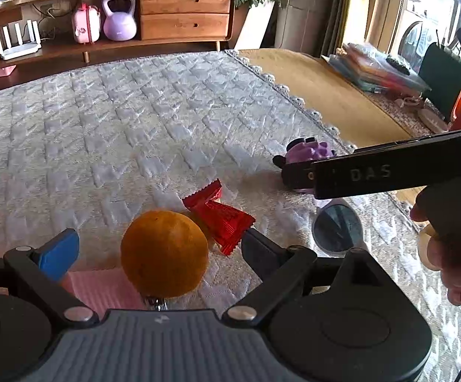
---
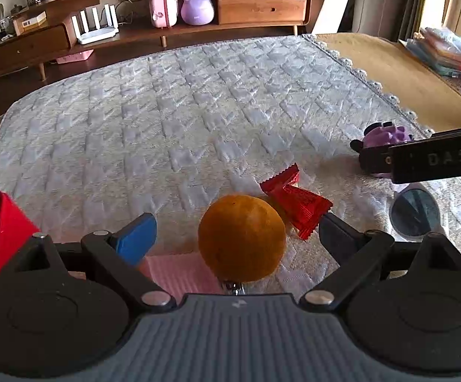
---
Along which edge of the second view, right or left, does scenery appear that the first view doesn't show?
left
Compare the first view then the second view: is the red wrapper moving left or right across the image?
right
